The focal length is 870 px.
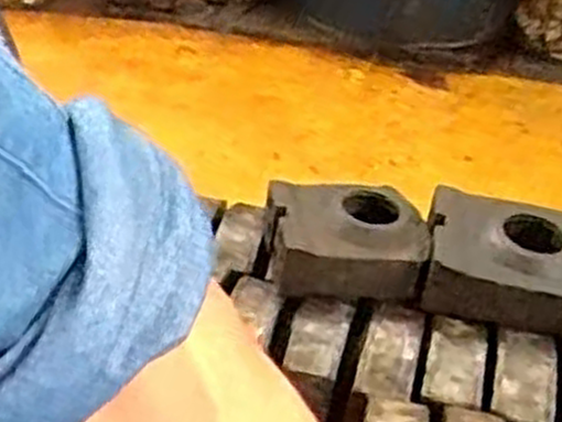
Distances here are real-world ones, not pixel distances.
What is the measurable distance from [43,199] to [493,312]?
2.791 feet

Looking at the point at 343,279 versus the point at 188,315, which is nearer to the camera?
the point at 188,315

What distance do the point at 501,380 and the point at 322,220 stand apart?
27.3 centimetres

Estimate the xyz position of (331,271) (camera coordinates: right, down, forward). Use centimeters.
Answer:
(6.0, 7.3, 107.1)

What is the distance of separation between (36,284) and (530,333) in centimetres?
86.6

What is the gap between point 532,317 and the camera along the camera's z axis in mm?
1030

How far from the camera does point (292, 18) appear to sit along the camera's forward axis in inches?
89.95

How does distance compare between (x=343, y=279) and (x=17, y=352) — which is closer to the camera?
(x=17, y=352)

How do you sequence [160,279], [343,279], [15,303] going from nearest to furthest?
[15,303] → [160,279] → [343,279]

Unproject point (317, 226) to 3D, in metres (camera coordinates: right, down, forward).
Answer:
(0.044, 0.018, 1.067)

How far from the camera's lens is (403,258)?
1.057 meters

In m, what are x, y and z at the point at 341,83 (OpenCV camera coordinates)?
(0.135, -0.293, 1.987)

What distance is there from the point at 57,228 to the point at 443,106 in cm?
178.4

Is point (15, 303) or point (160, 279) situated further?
point (160, 279)

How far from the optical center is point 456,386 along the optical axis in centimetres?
95.9

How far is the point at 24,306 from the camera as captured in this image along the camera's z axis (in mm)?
256

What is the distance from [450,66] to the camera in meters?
2.321

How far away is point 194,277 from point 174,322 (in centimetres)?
1.8

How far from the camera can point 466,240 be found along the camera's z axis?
3.491ft

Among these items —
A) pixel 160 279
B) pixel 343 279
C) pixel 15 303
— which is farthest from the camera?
pixel 343 279

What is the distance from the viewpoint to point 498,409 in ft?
3.144

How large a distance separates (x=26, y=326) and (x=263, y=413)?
0.099 m

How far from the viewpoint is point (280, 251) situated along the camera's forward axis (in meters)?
1.058
